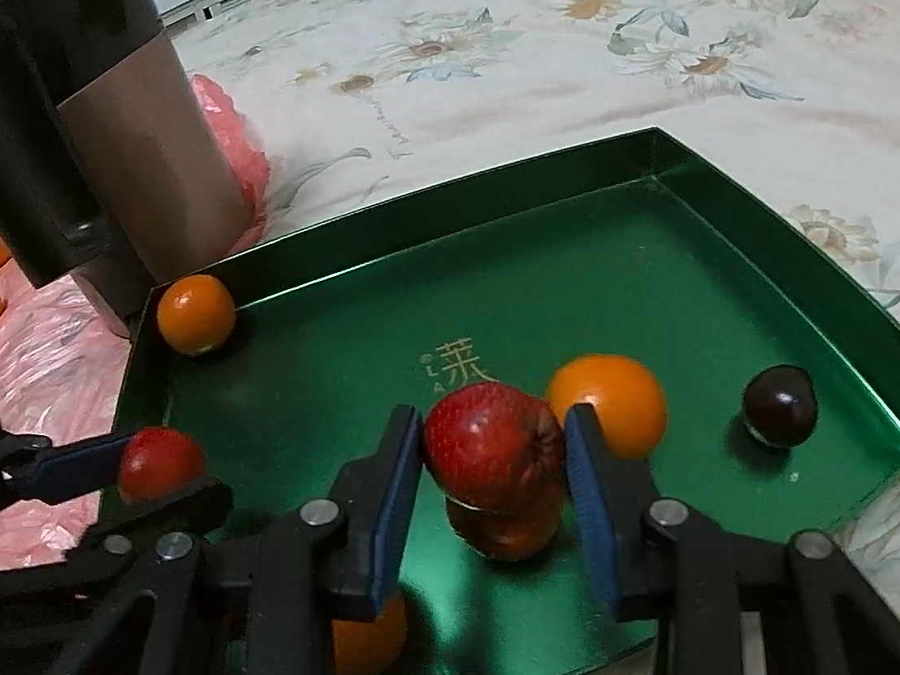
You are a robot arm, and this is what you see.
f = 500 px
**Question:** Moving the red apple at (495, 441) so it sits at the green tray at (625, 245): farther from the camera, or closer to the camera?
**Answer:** farther

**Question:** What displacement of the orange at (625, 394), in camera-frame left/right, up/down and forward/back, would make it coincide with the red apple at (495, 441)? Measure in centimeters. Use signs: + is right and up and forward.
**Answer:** (-3.8, -0.2, -3.6)

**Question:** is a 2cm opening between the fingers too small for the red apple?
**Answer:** yes

